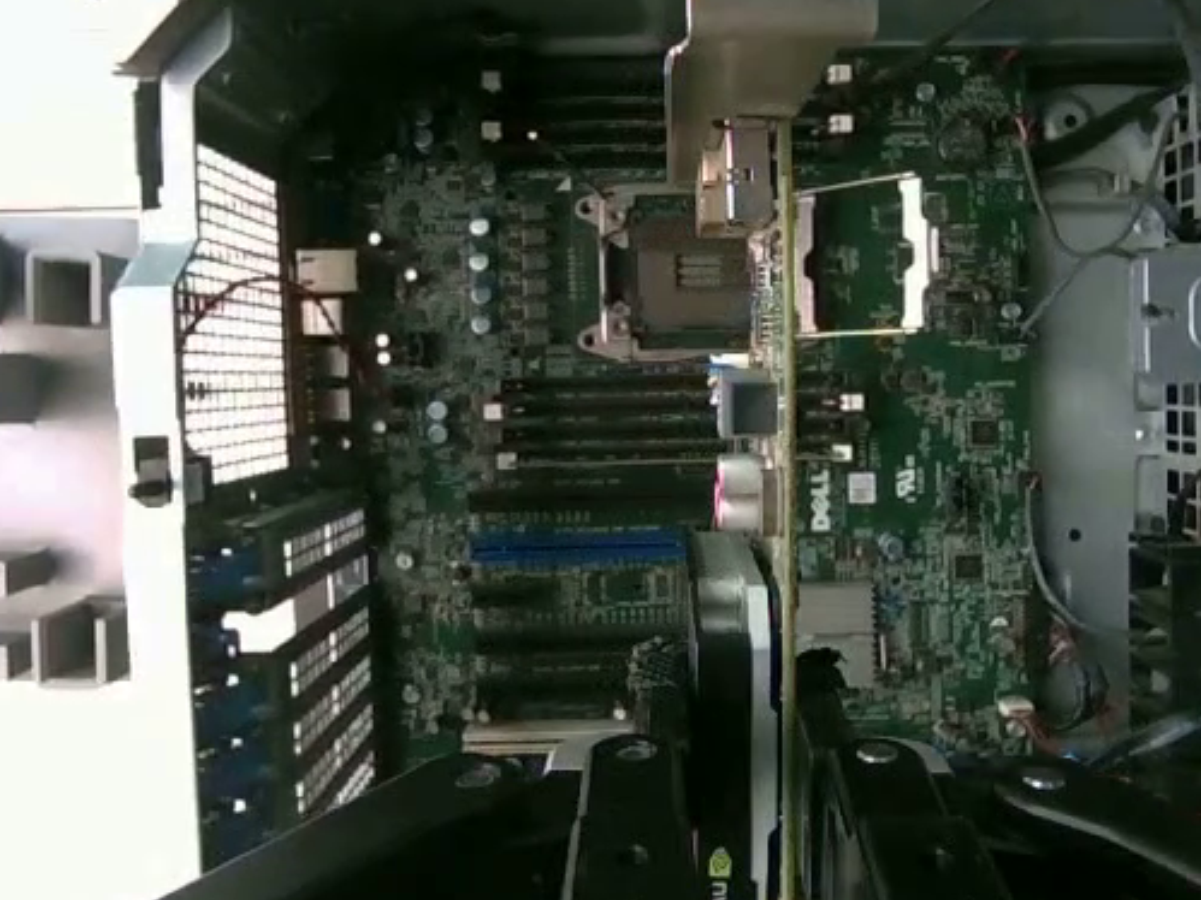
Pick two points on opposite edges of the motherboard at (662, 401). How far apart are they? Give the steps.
Actual size ≈ 28.8 cm
Edge pixels: (354, 408), (1025, 394)
Size in pixels = √((1025 − 354)² + (408 − 394)²) = 671 px
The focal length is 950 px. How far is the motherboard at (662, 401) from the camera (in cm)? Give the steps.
Depth = focal length × actual size / size in pixels = 950 × 28.8 / 671 = 40.8 cm
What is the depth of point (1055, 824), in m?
0.09
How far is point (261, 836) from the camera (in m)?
0.30
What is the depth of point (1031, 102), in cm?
41.8
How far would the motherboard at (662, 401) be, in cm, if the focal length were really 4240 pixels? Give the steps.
Depth = focal length × actual size / size in pixels = 4240 × 28.8 / 671 = 182.0 cm
